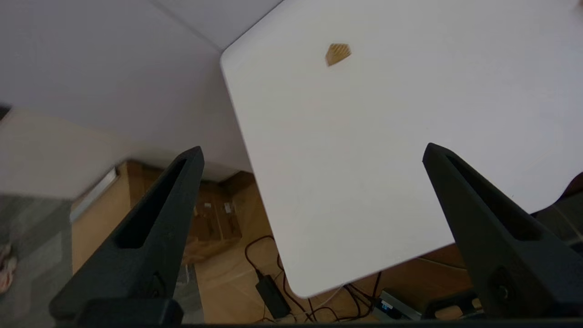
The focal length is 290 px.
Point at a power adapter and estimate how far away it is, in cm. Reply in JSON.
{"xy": [272, 291], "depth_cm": 134.3}
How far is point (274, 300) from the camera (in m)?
1.324
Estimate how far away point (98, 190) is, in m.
1.123
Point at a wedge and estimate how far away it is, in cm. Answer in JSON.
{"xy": [337, 54], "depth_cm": 55.5}
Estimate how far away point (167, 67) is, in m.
0.725
